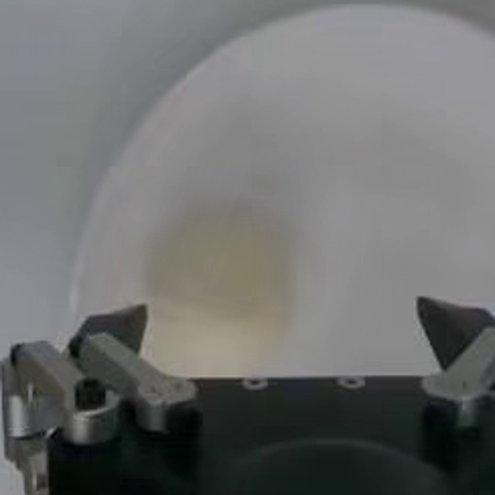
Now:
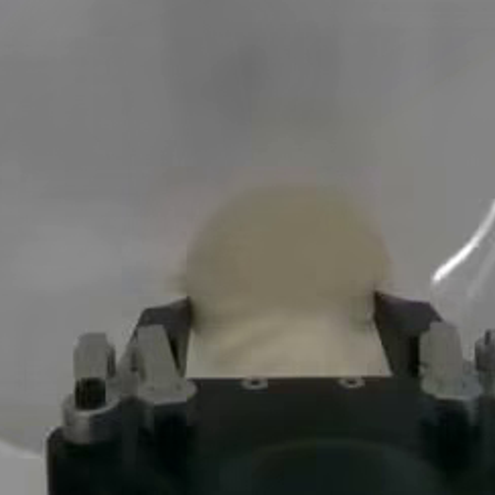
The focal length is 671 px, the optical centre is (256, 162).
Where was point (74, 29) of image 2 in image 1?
[295, 250]
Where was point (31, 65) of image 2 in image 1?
[259, 267]
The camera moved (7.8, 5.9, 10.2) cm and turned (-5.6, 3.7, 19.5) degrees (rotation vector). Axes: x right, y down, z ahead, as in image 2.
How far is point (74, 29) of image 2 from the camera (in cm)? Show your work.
Match in image 1: (295, 250)
Lens distortion: small
With the camera's turn undone = (295, 250) rotated by (5.6, -3.7, -19.5) degrees = (268, 174)
Disparity in x = 268 - 74 = 194 px
Pixels from centre = 268 - 256 = 12 px
Depth = (focal length * move right - pixels from centre * move ahead) / disparity = (671 * 7.8 - 12 * 10.2) / 194 = (5233.8 - 122.4) / 194 = 5111.4 / 194 = 26.3 cm
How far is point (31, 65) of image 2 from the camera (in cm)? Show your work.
Match in image 1: (259, 267)
Lens distortion: small
With the camera's turn undone = (259, 267) rotated by (5.6, -3.7, -19.5) degrees = (240, 202)
Disparity in x = 240 - 31 = 209 px
Pixels from centre = 240 - 256 = -16 px
Depth = (focal length * move right - pixels from centre * move ahead) / disparity = (671 * 7.8 - (-16) * 10.2) / 209 = (5233.8 - (-163.2)) / 209 = 5397 / 209 = 25.8 cm
